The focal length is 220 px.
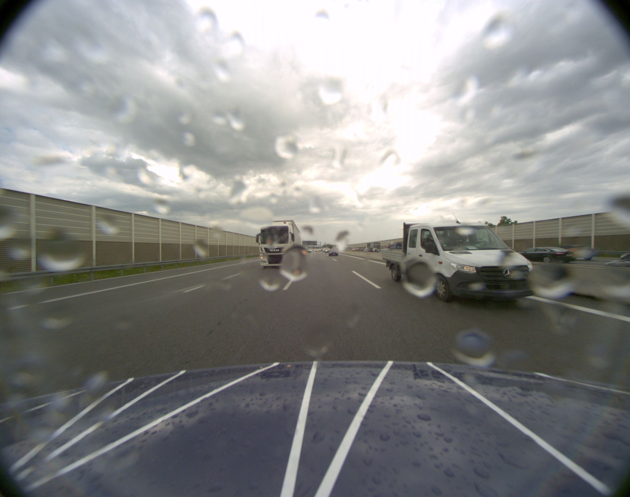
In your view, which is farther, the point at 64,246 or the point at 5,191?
the point at 64,246

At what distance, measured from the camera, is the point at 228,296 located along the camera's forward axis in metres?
8.01

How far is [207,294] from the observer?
8399mm

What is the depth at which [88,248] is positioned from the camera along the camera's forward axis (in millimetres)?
18389

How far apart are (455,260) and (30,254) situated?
81.8 feet

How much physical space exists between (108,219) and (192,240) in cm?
1363

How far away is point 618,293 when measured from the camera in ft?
17.3

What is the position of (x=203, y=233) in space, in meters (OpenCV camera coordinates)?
(-18.95, -3.01, 37.27)

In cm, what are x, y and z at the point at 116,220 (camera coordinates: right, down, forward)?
(-1911, -289, 2119)

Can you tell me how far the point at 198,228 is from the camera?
35661 mm

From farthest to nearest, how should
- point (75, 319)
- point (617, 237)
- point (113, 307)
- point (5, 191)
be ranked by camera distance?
point (617, 237) > point (5, 191) > point (113, 307) > point (75, 319)

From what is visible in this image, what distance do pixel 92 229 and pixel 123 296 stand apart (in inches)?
625

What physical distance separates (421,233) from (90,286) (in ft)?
53.6

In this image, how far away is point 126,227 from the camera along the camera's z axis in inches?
877

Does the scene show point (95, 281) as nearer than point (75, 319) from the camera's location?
No

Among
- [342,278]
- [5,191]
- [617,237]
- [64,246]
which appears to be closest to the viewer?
[342,278]

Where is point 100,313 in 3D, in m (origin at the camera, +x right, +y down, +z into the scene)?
(-6.00, 1.73, 6.15)

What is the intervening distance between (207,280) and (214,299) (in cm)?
559

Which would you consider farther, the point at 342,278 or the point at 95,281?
the point at 95,281

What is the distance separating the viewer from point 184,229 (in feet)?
105

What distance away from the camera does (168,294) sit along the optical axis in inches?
334

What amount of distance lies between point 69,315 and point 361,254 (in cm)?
3355

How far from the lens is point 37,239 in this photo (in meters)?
15.2
